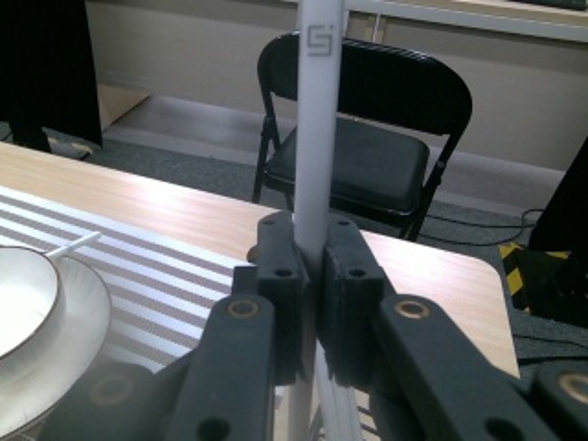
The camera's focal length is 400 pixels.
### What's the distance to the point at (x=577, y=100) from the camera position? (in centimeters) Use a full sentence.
The point at (x=577, y=100) has a depth from the camera of 134 cm.

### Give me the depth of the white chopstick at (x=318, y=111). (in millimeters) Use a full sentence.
The white chopstick at (x=318, y=111) lies at roughly 79 mm from the camera.

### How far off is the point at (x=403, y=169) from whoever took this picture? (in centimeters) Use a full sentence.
The point at (x=403, y=169) is at a depth of 104 cm.

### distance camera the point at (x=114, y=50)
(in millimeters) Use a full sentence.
From the viewpoint of this photo, the point at (x=114, y=50) is 1590 mm away.

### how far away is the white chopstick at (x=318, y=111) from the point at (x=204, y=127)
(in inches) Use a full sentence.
Measured point to point, the point at (x=204, y=127) and the white chopstick at (x=318, y=111) are 79 in apart.

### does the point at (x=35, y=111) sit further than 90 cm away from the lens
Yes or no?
Yes

